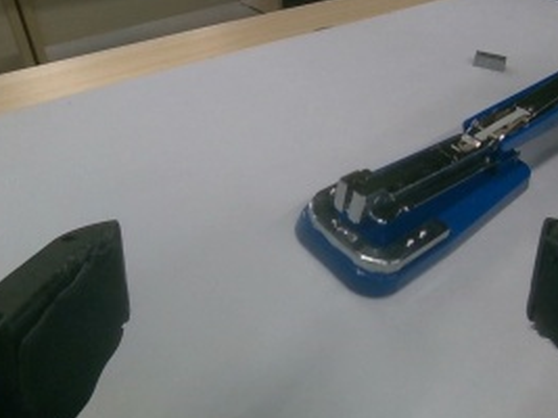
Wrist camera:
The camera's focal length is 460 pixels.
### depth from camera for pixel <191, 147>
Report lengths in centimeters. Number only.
26.1

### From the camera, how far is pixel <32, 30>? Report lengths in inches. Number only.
48.8

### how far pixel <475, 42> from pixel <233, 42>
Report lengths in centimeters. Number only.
21.5

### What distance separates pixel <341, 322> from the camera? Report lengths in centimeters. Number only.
18.1

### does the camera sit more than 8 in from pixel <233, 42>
Yes

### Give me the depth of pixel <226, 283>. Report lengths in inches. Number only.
7.6

